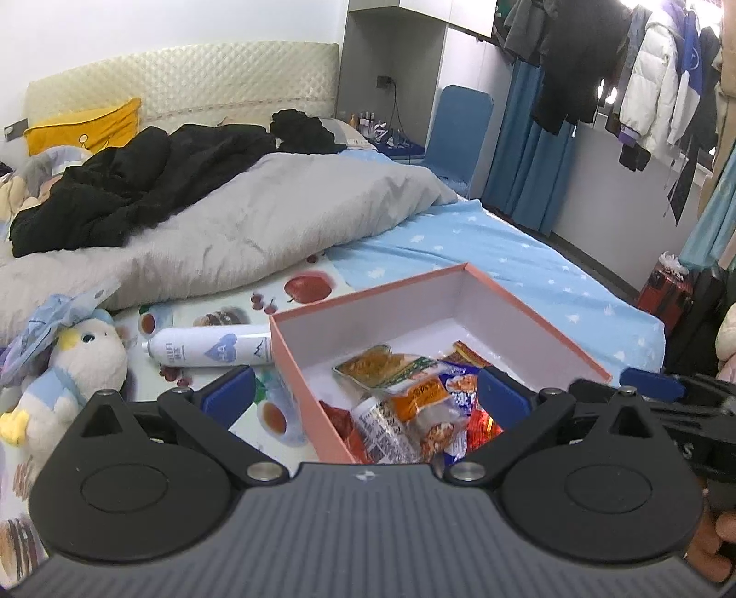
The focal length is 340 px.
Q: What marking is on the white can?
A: A blue heart
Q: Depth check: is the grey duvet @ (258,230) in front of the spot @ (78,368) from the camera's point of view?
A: No
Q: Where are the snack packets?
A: The snack packets are in the open box.
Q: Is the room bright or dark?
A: Bright
